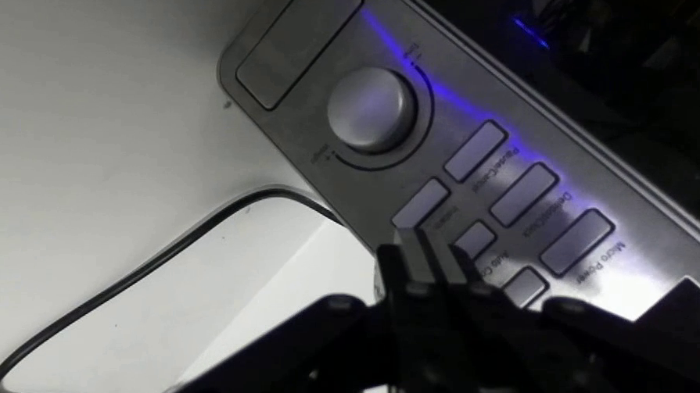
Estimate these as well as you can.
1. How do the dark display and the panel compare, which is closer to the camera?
The dark display
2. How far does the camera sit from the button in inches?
7.6 inches
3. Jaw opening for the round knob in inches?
1.3 inches
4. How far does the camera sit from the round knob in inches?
7.7 inches
